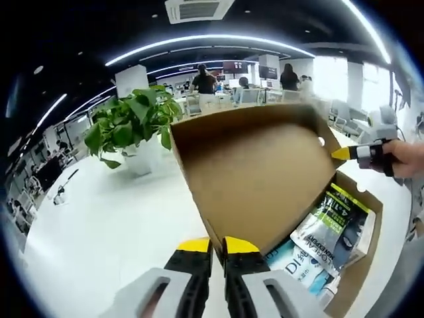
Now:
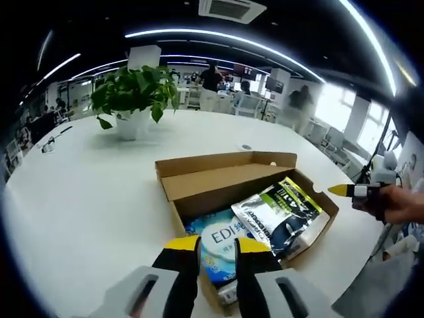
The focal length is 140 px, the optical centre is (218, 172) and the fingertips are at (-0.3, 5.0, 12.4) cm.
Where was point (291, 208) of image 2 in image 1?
[344, 218]
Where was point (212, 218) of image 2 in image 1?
[275, 256]
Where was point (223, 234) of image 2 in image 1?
[289, 269]
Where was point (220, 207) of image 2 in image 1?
[280, 242]
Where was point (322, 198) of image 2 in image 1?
[367, 196]
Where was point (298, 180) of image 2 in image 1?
[343, 184]
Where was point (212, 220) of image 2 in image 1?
[275, 259]
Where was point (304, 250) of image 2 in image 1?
[361, 259]
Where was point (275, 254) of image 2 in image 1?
[338, 271]
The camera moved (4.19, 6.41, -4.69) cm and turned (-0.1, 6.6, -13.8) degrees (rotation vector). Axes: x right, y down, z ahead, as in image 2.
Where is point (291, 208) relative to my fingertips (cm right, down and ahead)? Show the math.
In image 1: (344, 218)
Lens distortion: too large to triangulate
Depth ≈ 23.7 cm
Right of the camera ≈ 14.2 cm
Down from the camera ≈ 7.0 cm
From the fingertips = (right, down, depth) − fingertips = (14.2, 7.0, 23.7) − (-0.3, 5.0, 12.4) = (14.5, 2.0, 11.3) cm
Is that point where the fingertips would close? no
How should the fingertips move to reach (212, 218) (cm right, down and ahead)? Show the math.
In image 1: (275, 256)
Lens distortion: too large to triangulate
Depth ≈ 22.4 cm
Right of the camera ≈ -0.9 cm
Down from the camera ≈ 7.7 cm
From the fingertips = (right, down, depth) − fingertips = (-0.9, 7.7, 22.4) − (-0.3, 5.0, 12.4) = (-0.6, 2.7, 10.0) cm
Is that point where the fingertips would close? no
